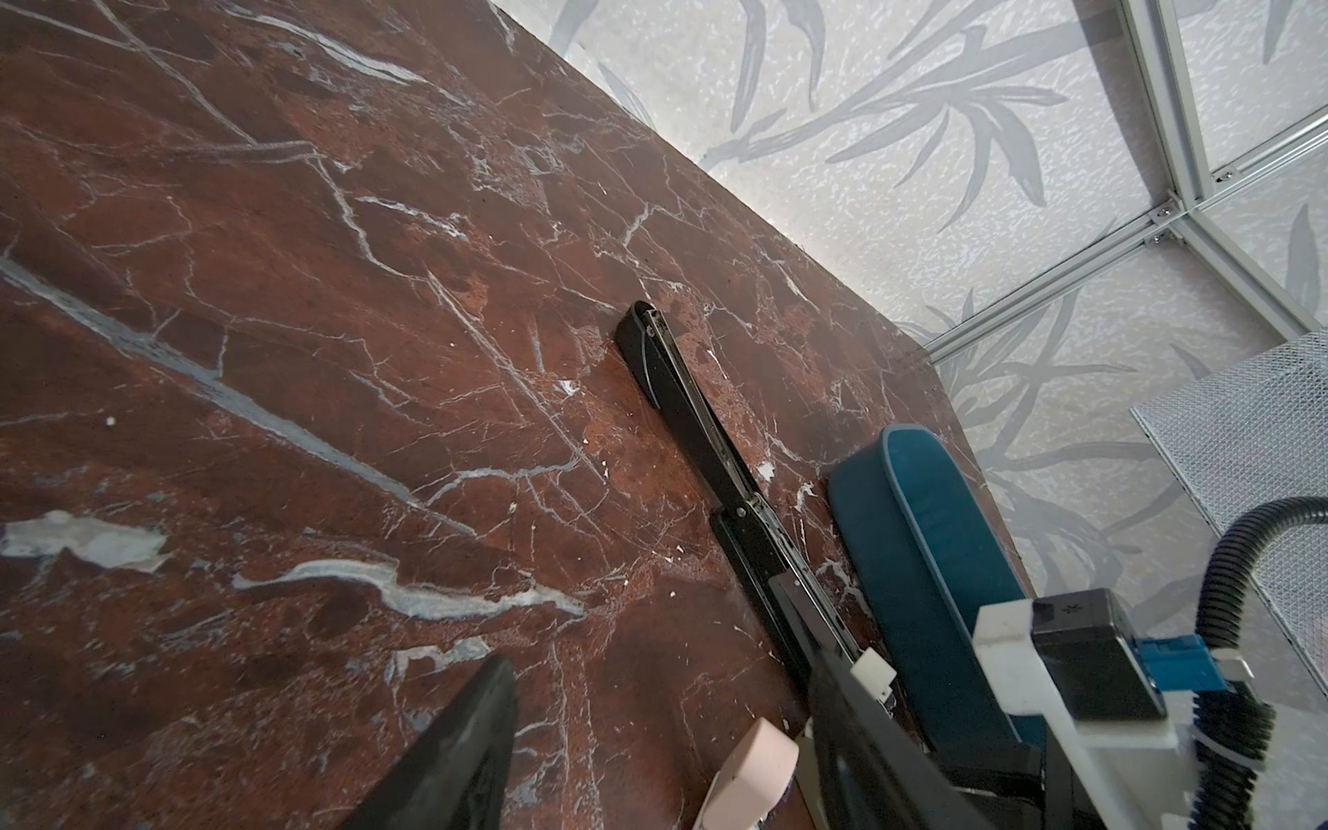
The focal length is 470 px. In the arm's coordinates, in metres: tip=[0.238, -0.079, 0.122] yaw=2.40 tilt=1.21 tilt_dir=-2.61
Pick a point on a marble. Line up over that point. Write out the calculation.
Marble: pixel (343, 223)
Spot straight below the gripper: (456, 729)
Error right in the image: about -0.104 m
Error up in the image: about 0.194 m
Image right, in the arm's axes = (cos(yaw), sin(yaw)) = (cos(2.40), sin(2.40)) = (-0.737, 0.675)
Image up, in the arm's axes = (-sin(yaw), cos(yaw)) = (-0.675, -0.737)
Move = error right * image right + error up * image up = -0.104 * (-0.737, 0.675) + 0.194 * (-0.675, -0.737) = (-0.054, -0.213) m
Goal = tip + move = (0.238, -0.079) + (-0.054, -0.213) = (0.184, -0.292) m
Distance to move = sqrt((-0.054)^2 + (-0.213)^2) = 0.220 m
Lined up before the move (within 0.02 m)? 0.220 >= 0.02, so no
